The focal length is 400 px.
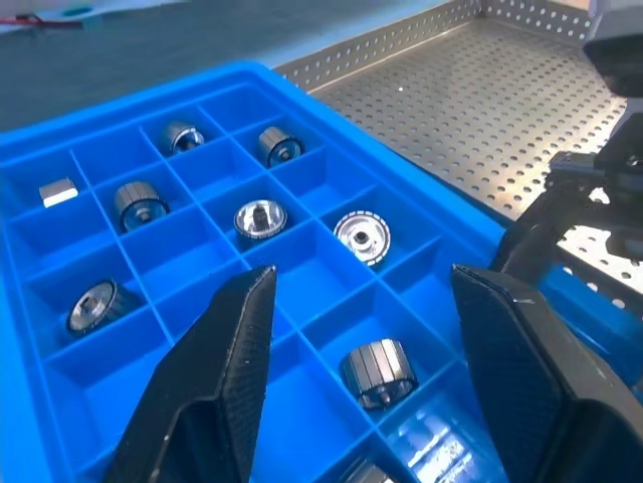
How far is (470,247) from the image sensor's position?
21.2 cm

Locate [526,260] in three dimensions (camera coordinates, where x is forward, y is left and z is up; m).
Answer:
(0.162, -0.084, -0.007)

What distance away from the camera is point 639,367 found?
16.5 centimetres

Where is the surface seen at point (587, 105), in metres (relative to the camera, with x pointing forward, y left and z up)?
(0.400, -0.272, 0.142)

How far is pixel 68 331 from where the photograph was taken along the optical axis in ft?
0.65

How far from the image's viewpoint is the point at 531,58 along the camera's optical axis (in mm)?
476

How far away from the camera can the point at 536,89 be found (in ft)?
1.39

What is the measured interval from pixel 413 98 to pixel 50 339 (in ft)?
1.24

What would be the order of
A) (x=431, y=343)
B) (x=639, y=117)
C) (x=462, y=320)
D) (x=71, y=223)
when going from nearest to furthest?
1. (x=462, y=320)
2. (x=639, y=117)
3. (x=431, y=343)
4. (x=71, y=223)

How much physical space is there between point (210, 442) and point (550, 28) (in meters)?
0.65

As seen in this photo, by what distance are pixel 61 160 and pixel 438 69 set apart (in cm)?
39.5

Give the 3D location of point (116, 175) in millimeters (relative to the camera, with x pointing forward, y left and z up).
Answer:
(295, 157, 51)

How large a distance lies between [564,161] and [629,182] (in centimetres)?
2.7

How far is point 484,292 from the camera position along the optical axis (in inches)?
3.30

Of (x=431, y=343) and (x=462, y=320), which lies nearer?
(x=462, y=320)

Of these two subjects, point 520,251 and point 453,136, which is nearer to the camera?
point 520,251

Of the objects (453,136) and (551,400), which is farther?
(453,136)

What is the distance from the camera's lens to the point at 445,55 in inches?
18.94

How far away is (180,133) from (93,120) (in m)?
0.06

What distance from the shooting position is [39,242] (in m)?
0.24

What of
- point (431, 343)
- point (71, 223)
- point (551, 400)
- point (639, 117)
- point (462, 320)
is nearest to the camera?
point (551, 400)

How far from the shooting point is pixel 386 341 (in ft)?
0.62

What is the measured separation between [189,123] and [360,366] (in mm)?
237
